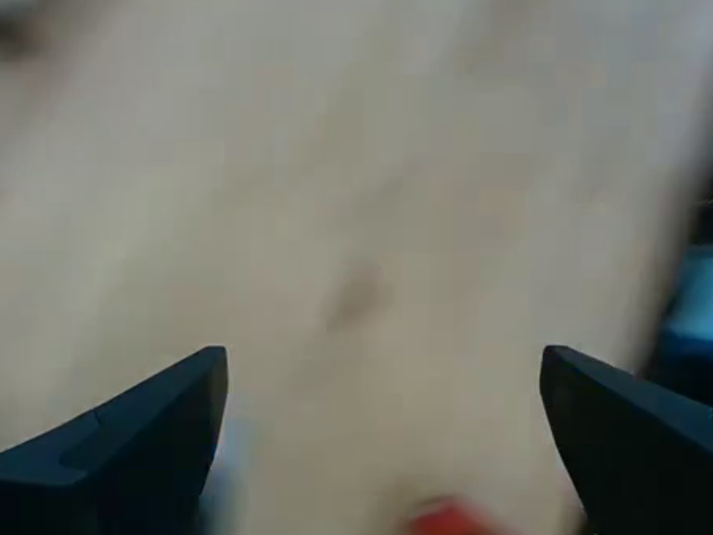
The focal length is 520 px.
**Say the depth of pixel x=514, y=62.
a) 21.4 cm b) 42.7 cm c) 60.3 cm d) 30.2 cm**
b

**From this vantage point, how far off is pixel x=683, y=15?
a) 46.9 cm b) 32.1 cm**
a

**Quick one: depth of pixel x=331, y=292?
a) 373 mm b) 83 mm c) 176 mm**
a

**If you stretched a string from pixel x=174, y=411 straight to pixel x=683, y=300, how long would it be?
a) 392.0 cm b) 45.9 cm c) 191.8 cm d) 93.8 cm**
b

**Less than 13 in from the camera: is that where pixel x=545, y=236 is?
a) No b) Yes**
a

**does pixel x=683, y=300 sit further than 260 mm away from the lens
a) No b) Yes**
b

